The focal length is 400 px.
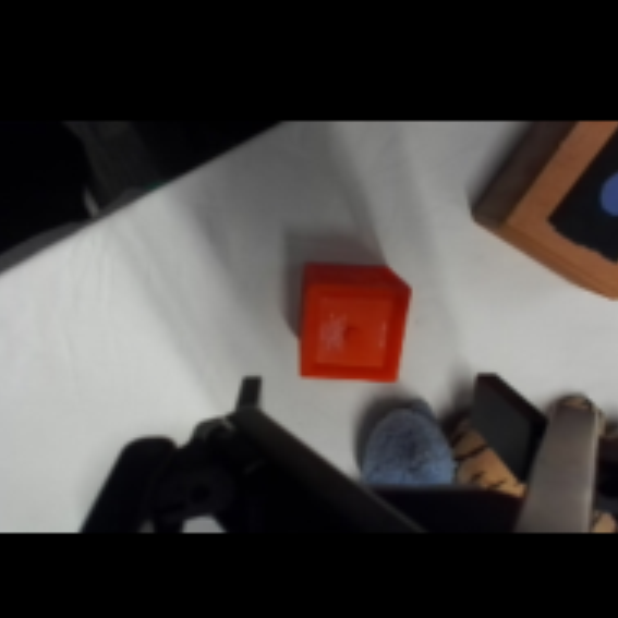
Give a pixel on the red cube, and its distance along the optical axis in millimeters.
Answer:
(354,322), 217 millimeters

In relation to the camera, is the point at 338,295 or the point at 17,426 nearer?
the point at 338,295

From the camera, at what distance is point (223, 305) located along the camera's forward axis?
0.26 m

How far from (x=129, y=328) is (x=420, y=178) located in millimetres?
211

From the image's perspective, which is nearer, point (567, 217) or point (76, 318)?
point (567, 217)

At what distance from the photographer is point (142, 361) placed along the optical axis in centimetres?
27.1

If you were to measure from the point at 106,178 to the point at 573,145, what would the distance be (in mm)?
1266

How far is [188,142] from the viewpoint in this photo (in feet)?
3.80

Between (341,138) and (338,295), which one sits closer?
(338,295)

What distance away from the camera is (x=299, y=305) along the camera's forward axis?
0.26 m

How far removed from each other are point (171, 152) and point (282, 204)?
1074 mm

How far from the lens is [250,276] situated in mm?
258

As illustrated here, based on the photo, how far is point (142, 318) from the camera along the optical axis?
263mm

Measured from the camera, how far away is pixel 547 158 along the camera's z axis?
214 millimetres

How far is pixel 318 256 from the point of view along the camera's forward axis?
0.840 ft

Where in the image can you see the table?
(119, 354)

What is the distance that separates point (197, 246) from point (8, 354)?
0.16 m

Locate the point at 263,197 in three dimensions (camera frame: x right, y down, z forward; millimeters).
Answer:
(-28, -68, 245)

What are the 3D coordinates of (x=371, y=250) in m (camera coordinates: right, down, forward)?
(0.039, -0.037, 0.256)
